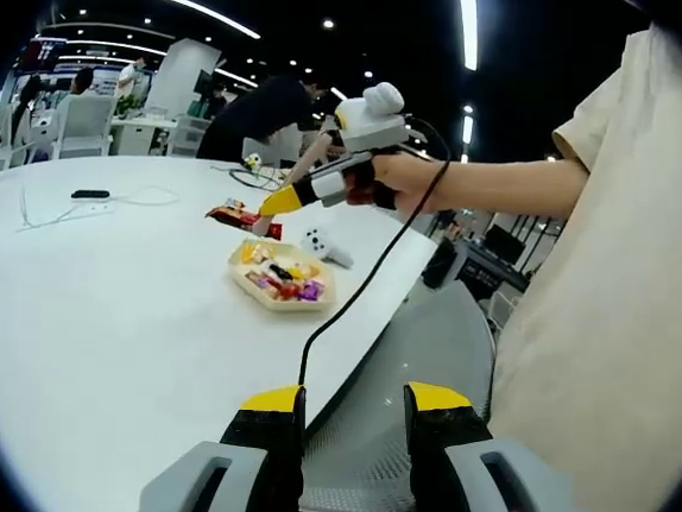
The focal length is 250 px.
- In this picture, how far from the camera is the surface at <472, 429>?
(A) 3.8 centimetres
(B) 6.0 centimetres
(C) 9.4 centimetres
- B
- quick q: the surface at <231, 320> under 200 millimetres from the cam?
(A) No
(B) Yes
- A
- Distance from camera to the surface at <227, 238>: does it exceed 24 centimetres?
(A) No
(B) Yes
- B
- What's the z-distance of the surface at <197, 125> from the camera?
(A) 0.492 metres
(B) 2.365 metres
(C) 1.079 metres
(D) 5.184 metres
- B
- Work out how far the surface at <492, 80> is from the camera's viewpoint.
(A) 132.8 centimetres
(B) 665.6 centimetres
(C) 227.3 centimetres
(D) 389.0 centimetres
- C
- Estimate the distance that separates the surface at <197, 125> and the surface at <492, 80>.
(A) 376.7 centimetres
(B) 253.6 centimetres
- A
